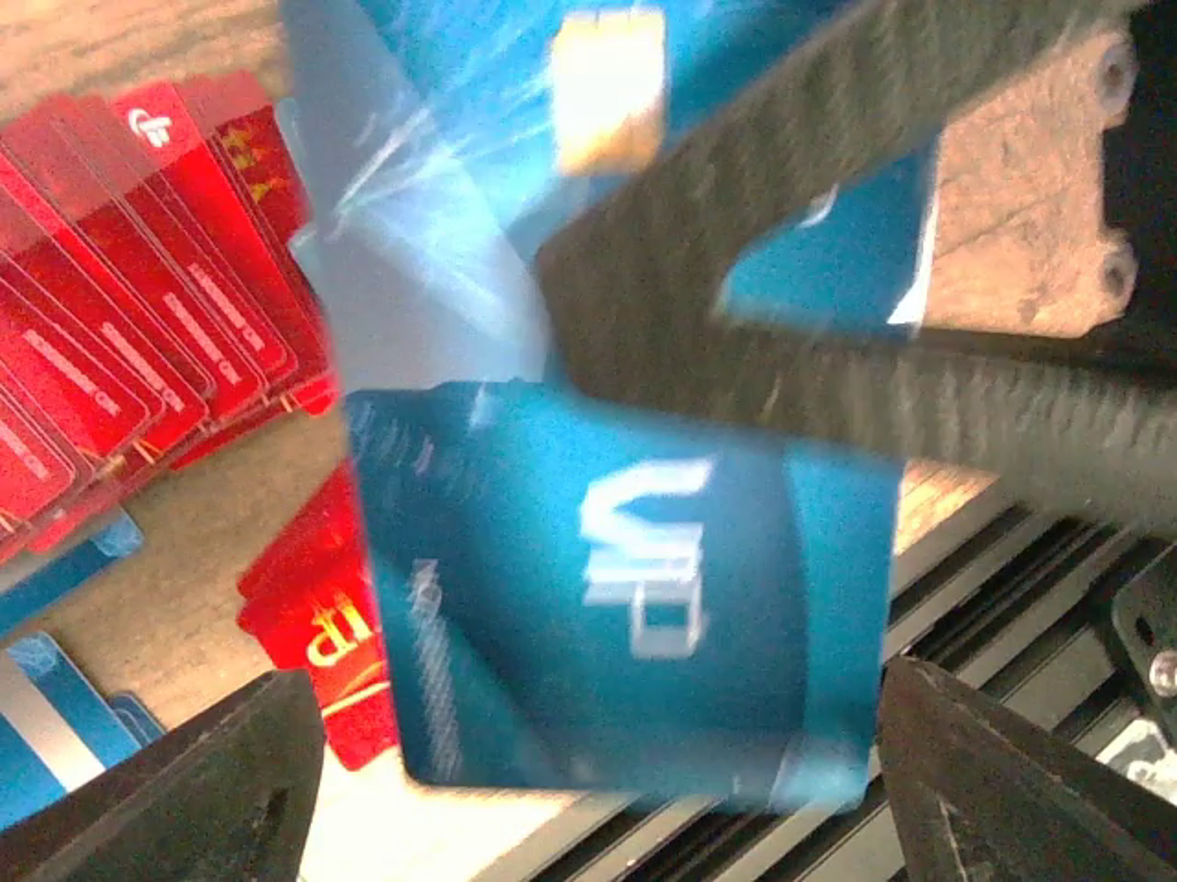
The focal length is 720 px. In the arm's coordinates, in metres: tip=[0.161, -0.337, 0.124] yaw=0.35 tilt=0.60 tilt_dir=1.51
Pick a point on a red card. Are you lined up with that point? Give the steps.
Red card: at (43, 155)
Spot straight below the gripper: (600, 709)
Offset right in the picture ≈ -0.114 m
Offset up in the picture ≈ 0.117 m
Picture right, in the arm's axes = (cos(yaw), sin(yaw)) = (cos(0.35), sin(0.35)) = (0.939, 0.343)
Picture up, in the arm's axes = (-sin(yaw), cos(yaw)) = (-0.343, 0.939)
Move = offset right * picture right + offset up * picture up = -0.114 * (0.939, 0.343) + 0.117 * (-0.343, 0.939) = (-0.147, 0.071) m
New position = tip + move = (0.161, -0.337) + (-0.147, 0.071) = (0.014, -0.266) m
Distance to move = sqrt((-0.147)^2 + 0.071^2) = 0.163 m
Lined up (within 0.02 m)? 0.163 >= 0.02, so no
